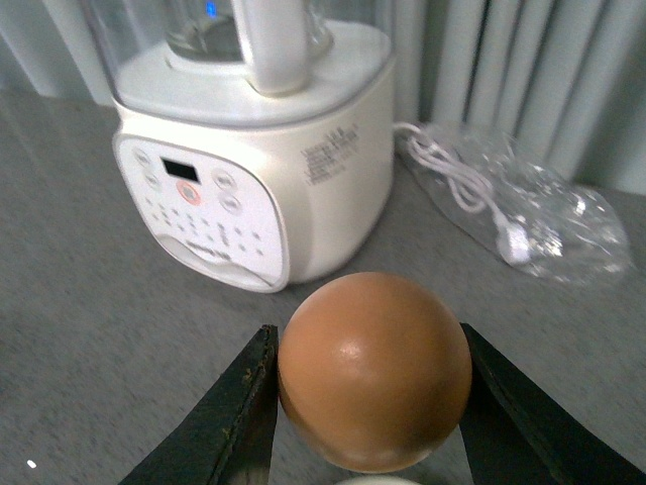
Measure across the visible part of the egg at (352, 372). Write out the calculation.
Physical size ≈ 3.9 cm
Edges: (279, 372), (470, 372)
Apparent size = 470 − 279 = 191 px
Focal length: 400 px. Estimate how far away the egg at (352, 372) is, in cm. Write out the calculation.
Depth = focal length × physical size ÷ apparent size = 400 × 3.9 ÷ 191 = 8.2 cm
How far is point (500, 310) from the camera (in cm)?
33.6
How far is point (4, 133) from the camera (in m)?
0.612
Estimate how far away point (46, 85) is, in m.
0.700
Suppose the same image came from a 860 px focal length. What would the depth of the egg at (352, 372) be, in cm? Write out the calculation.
Depth = focal length × physical size ÷ apparent size = 860 × 3.9 ÷ 191 = 17.6 cm
